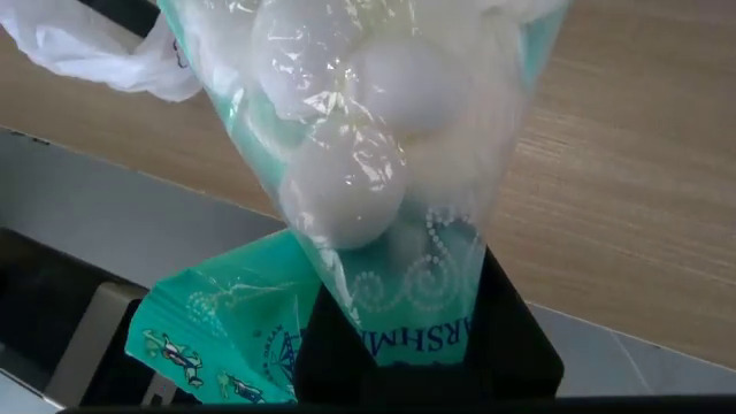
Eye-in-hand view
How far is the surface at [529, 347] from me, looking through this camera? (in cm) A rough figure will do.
approximately 7 cm

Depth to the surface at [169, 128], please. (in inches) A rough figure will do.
approximately 17 in

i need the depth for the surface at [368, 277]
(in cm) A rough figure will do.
approximately 7 cm

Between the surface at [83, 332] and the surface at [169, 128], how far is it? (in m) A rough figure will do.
approximately 0.28 m

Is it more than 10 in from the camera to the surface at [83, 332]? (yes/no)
yes

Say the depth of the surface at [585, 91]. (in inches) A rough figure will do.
approximately 13 in

